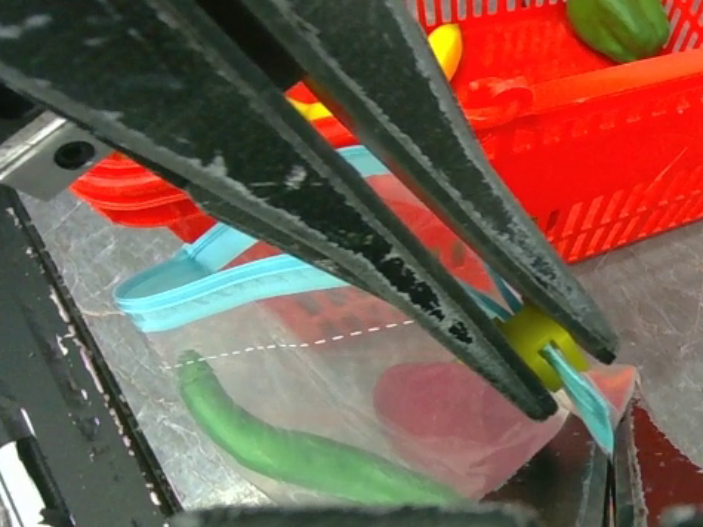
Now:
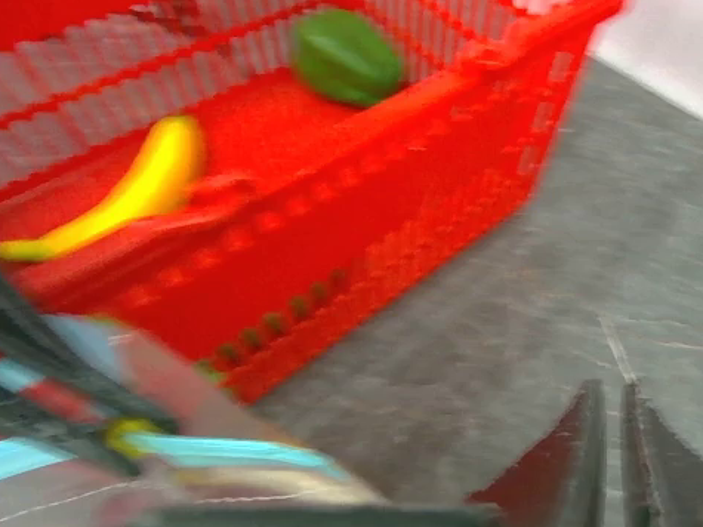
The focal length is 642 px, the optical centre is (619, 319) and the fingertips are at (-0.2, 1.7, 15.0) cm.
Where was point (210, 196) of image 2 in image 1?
[490, 98]
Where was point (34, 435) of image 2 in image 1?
[313, 262]
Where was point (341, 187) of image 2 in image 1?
[598, 128]
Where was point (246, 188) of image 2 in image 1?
[524, 100]
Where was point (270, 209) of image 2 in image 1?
[531, 129]
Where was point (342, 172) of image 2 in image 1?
[605, 114]
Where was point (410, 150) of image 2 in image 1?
[677, 112]
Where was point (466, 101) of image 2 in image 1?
out of view
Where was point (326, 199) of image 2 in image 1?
[580, 136]
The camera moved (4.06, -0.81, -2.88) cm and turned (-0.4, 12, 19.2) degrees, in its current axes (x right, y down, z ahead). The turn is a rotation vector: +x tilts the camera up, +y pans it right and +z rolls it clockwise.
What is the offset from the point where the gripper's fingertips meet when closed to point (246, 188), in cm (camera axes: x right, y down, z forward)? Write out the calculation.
Match in image 1: (524, 100)
Lens distortion: small
Corrected for the turn = (524, 100) rotated by (0.4, -12, -19.2) degrees = (308, 150)
Shift in x = 308 − 246 = 62 px
Pixels from centre = 308 − 619 = -311 px
Depth = (focal length × move right − pixels from centre × move ahead) ÷ shift = (642 × 4.06 − (-311) × (-2.88)) ÷ 62 = (2606.52 − 895.68) ÷ 62 = 1710.84 ÷ 62 = 27.6 cm
Right of the camera ≈ -16.2 cm
Down from the camera ≈ -5.7 cm
From the fingertips = (right, down, depth) − fingertips = (-16.2, -5.7, 27.6) − (-0.2, 1.7, 15.0) = (-16.0, -7.4, 12.6) cm
Between the fingers? no
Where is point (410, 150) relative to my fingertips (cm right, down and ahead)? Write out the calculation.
Match in image 1: (677, 112)
Lens distortion: small
Corrected for the turn = (677, 112) rotated by (0.4, -12, -19.2) degrees = (471, 119)
Shift in x = 471 − 410 = 61 px
Pixels from centre = 471 − 619 = -148 px
Depth = (focal length × move right − pixels from centre × move ahead) ÷ shift = (642 × 4.06 − (-148) × (-2.88)) ÷ 61 = (2606.52 − 426.24) ÷ 61 = 2180.28 ÷ 61 = 35.7 cm
Right of the camera = (x − centre x) × depth ÷ focal length = (410 − 619) × 35.7 ÷ 642 = -11.6 cm
Down from the camera = (y − centre y) × depth ÷ focal length = (150 − 319) × 35.7 ÷ 642 = -9.4 cm
From the fingertips = (right, down, depth) − fingertips = (-11.6, -9.4, 35.7) − (-0.2, 1.7, 15.0) = (-11.4, -11.1, 20.7) cm
Between the fingers? no
